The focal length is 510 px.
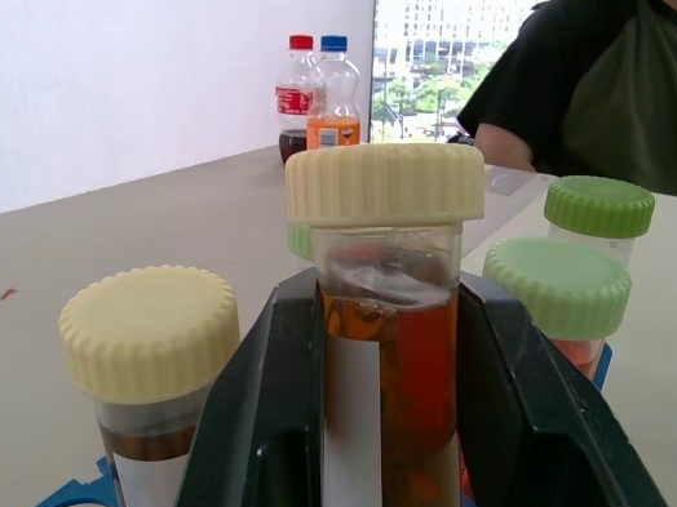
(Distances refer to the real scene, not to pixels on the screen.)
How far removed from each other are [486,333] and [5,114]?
0.810 meters

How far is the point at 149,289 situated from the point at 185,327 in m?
0.021

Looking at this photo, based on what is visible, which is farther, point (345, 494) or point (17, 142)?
point (17, 142)

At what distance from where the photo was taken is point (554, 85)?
821 millimetres

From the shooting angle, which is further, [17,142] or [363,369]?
[17,142]

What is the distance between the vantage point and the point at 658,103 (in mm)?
808

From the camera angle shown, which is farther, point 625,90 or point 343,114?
point 625,90

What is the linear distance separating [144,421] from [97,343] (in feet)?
0.064

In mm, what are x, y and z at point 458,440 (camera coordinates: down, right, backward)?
(33, 21, -87)

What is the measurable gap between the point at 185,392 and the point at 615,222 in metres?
0.153

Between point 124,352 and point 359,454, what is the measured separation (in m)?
0.048

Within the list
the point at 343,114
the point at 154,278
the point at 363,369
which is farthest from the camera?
the point at 343,114

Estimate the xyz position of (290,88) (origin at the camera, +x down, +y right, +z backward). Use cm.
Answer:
(-21.1, -6.2, -65.0)

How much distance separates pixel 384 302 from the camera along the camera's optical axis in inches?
3.13

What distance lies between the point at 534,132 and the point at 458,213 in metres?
0.834

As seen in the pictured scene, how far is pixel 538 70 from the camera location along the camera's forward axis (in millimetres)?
821

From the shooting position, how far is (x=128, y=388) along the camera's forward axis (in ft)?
0.320

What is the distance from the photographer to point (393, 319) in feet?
0.261

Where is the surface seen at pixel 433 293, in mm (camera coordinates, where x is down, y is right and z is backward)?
(6, 15, -80)

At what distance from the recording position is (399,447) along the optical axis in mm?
83

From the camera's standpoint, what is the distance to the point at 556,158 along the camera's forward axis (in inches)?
33.88

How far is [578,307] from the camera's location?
11.6 cm

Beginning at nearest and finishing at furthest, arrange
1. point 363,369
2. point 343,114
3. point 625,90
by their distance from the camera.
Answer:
point 363,369 → point 343,114 → point 625,90
